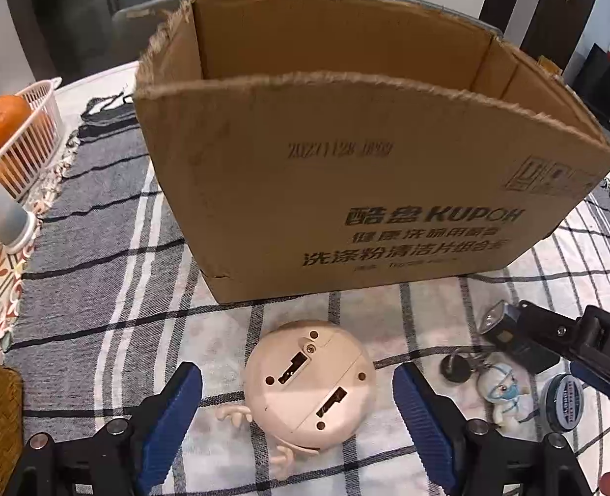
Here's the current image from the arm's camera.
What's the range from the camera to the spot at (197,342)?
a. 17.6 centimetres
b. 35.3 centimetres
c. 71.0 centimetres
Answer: a.
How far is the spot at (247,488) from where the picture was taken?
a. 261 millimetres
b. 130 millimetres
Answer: b.
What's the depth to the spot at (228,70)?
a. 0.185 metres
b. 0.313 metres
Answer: a.
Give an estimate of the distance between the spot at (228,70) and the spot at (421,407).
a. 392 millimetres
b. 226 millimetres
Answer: b.
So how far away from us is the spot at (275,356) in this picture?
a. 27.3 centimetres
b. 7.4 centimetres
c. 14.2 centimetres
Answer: c.
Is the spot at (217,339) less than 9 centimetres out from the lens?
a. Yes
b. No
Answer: b.
